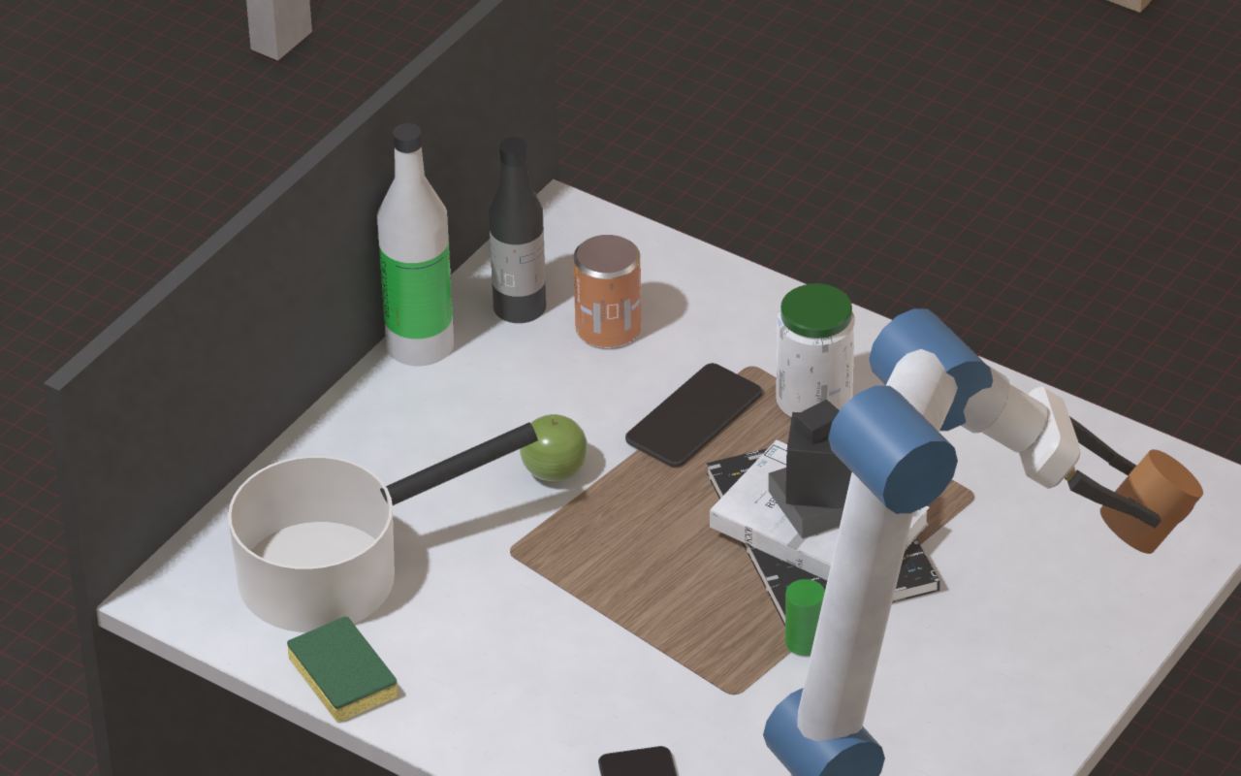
the pot at pixel (331, 533) distance from viewpoint: 14.5 feet
distance between the spot at pixel (970, 204) and the bottle at pixel (517, 240): 6.0 feet
the spot at pixel (851, 297)-the cylinder at pixel (802, 615) closer to camera: The cylinder at pixel (802, 615)
the spot at pixel (970, 204)-the bottle at pixel (517, 240) closer to camera: The bottle at pixel (517, 240)
the pot at pixel (331, 533) to the cylinder at pixel (802, 615) straight line: 1.7 feet
the spot at pixel (1021, 380) camera distance: 15.0 feet
the spot at pixel (61, 219) behind the spot at pixel (294, 479) (depth): 6.3 feet
depth to the spot at pixel (768, 470): 14.5 feet
